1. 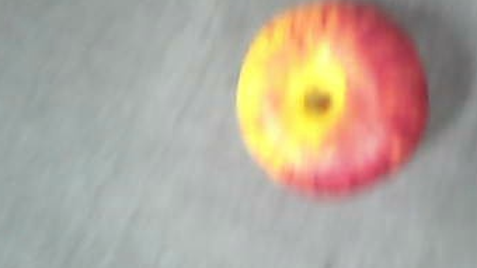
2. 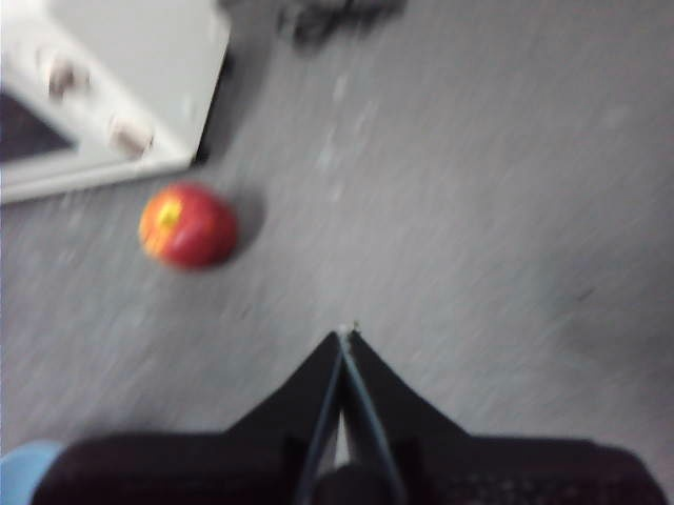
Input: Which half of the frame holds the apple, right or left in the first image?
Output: right
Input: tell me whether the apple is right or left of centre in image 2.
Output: left
